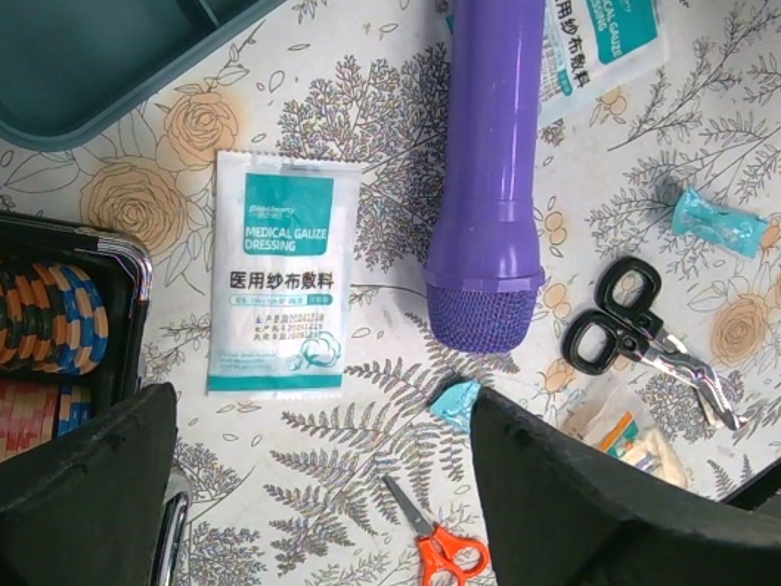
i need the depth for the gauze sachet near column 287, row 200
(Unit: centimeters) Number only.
25.3
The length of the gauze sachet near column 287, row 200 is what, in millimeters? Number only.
99
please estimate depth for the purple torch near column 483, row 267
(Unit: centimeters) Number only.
24.3
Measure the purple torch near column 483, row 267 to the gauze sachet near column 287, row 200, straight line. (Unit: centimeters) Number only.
8.1
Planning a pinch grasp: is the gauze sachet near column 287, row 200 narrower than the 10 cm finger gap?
yes
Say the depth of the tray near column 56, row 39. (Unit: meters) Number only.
0.215
